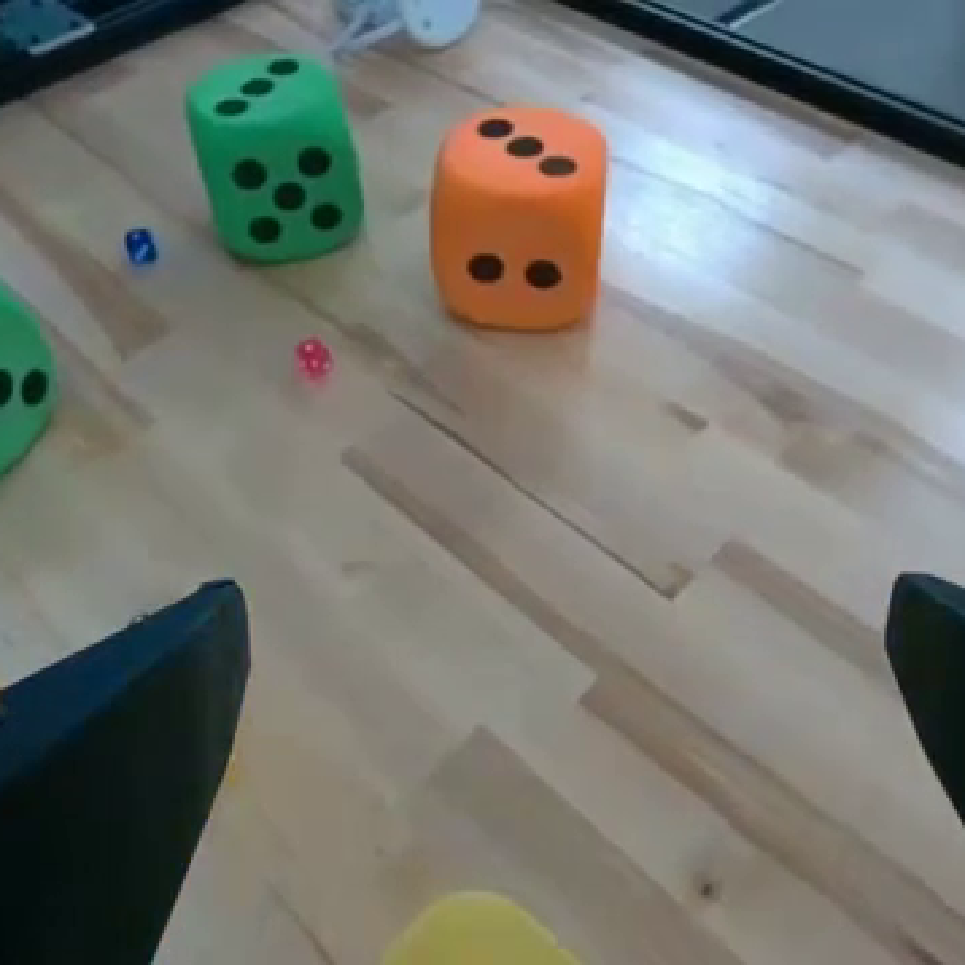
Input: If the photo were rotated 180 degrees, which side of the teal die at pixel (x=265, y=111) would the orange die at pixel (x=524, y=160) be on, left or right?
A. left
B. right
Output: A
Input: If the orange die at pixel (x=524, y=160) were pushed directly away from the teal die at pixel (x=265, y=111), would it move to the right or left in the image?
A. right
B. left
Output: A
